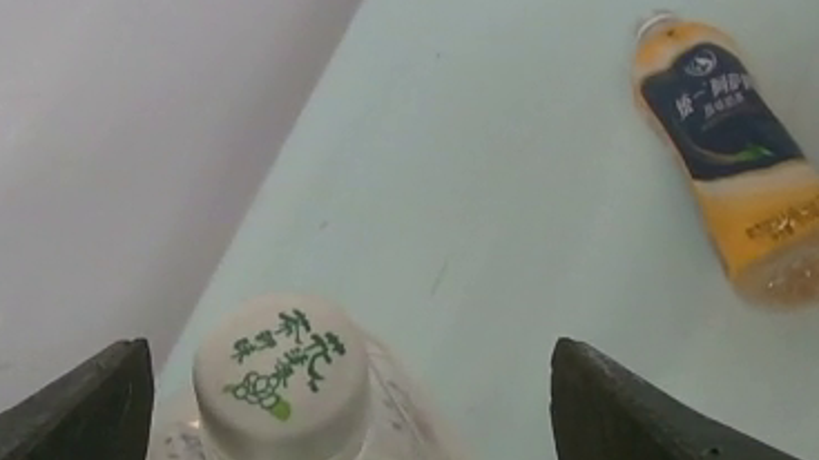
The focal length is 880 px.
Looking at the white cap @ column 280, row 371 and the dark label, which would be longer if you measured them in real life?
=> The dark label.
right or left: where does the bottle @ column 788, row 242 have to go to get to the white cap @ column 280, row 371?
=> Left.
Is the dark label found to the left or right of the white cap @ column 280, row 371 in this wrist-cam image?
=> Right.
